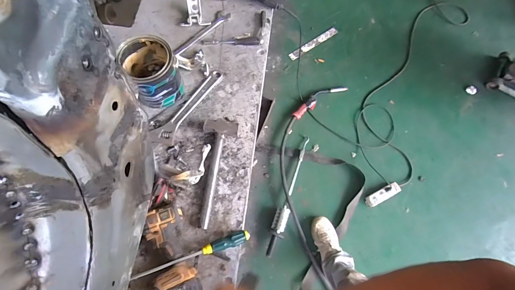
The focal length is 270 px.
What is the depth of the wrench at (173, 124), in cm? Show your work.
Edges: (153, 143), (223, 76)
Physical span parallel to the image plane ≈ 31.4 cm
Span in pixels = √((223 − 153)² + (143 − 76)²) = 97 px
Depth = focal length × physical span ÷ span in pixels = 270 × 31.4 ÷ 97 = 87.4 cm
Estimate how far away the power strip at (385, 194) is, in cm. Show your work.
Edges: (366, 204), (399, 185)
Physical span parallel to the image plane ≈ 18.8 cm
Span in pixels = √((399 − 366)² + (204 − 185)²) = 38 px
Depth = focal length × physical span ÷ span in pixels = 270 × 18.8 ÷ 38 = 133.6 cm
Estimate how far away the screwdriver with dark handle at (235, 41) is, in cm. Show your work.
Edges: (201, 41), (262, 41)
Physical span parallel to the image plane ≈ 21.7 cm
Span in pixels = 262 − 201 = 61 px
Depth = focal length × physical span ÷ span in pixels = 270 × 21.7 ÷ 61 = 96.0 cm
